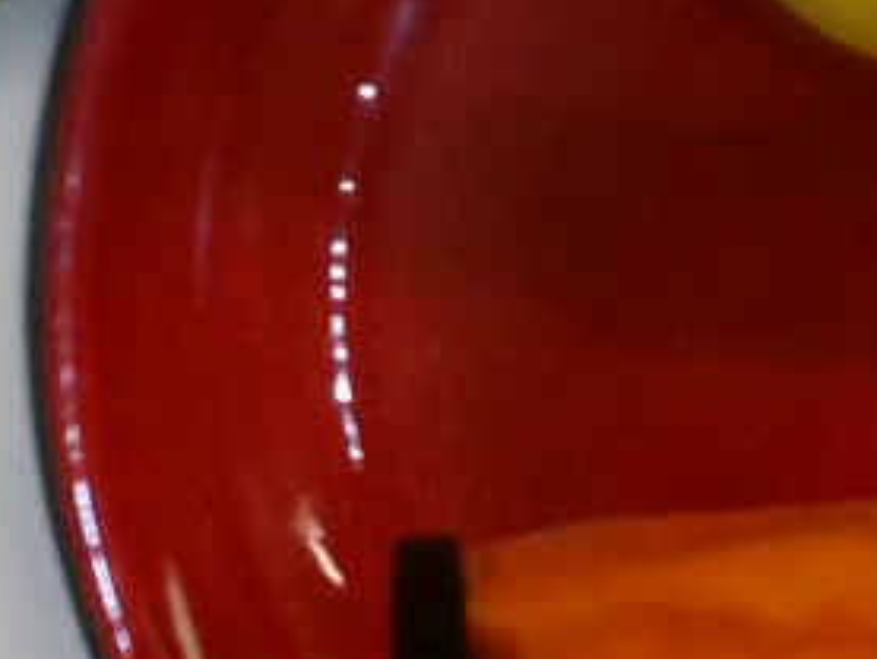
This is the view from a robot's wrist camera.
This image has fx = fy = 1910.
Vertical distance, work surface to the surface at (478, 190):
0.0 in
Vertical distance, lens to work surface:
10.2 in
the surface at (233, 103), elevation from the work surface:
0.7 in
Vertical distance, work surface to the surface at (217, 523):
0.7 in
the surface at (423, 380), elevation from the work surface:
0.0 in
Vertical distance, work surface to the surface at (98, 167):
1.3 in
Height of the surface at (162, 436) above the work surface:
0.9 in
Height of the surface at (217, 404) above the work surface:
0.6 in
